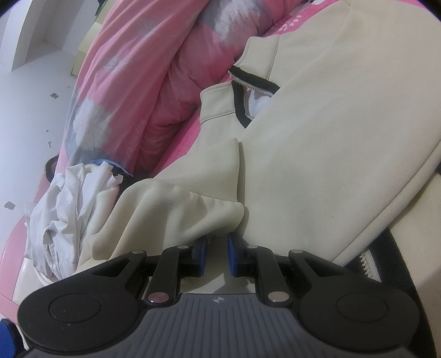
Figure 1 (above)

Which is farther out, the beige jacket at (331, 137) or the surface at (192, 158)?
The surface at (192, 158).
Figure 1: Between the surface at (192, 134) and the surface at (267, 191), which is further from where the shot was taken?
The surface at (192, 134).
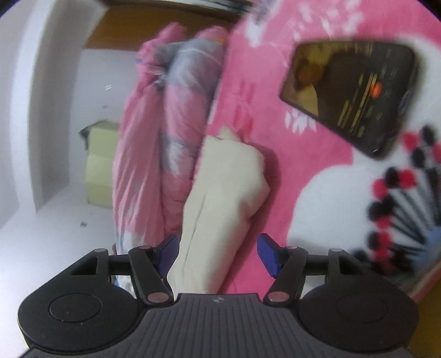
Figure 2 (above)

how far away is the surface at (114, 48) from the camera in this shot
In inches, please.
64.8in.
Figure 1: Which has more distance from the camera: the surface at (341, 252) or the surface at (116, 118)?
The surface at (116, 118).
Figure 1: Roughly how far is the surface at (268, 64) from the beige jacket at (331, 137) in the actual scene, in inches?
6.9in.
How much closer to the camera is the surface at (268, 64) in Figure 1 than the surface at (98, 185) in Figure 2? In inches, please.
79.6in.
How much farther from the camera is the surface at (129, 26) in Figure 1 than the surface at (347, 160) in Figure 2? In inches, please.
6.8in.
